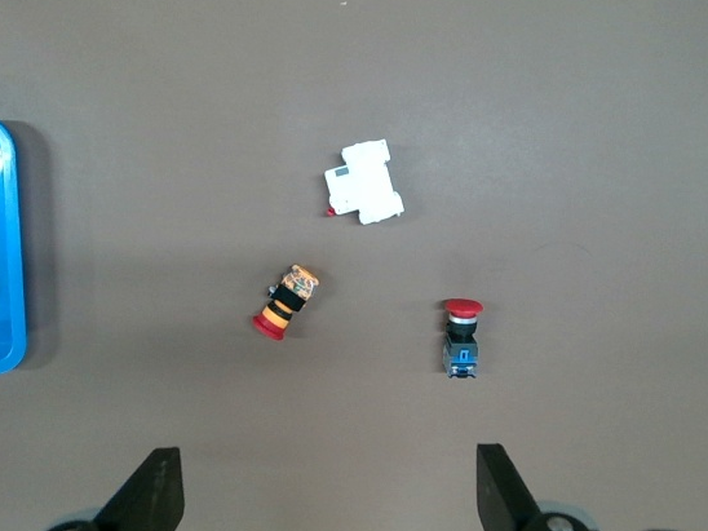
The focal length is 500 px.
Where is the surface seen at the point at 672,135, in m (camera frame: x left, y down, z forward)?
(-0.334, -0.137, 0.517)

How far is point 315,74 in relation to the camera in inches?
20.10

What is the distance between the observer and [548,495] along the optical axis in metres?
0.573

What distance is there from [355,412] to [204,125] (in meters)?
0.348

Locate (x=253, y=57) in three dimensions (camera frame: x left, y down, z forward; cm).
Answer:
(10.1, -21.1, 50.8)

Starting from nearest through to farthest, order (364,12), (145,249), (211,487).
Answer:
(364,12) → (145,249) → (211,487)

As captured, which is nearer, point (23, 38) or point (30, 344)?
point (23, 38)

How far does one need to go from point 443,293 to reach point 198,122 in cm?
31.4

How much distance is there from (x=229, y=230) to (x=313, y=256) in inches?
3.65

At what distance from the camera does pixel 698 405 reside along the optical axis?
1.826 feet

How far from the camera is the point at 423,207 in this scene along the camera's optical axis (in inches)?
20.77

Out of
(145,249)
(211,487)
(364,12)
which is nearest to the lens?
(364,12)

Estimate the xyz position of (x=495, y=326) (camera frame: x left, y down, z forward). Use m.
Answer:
(-0.155, 0.067, 0.545)

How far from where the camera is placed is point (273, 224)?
53.1 cm

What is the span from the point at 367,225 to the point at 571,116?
24.0 centimetres

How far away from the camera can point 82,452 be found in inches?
22.30

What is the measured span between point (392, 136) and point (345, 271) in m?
0.150

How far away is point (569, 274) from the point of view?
1.762 feet

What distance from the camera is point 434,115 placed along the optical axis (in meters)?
0.515

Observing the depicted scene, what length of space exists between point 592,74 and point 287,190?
1.105ft

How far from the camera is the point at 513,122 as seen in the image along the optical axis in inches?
20.30

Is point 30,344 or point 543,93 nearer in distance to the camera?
point 543,93

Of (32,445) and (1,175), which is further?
(32,445)
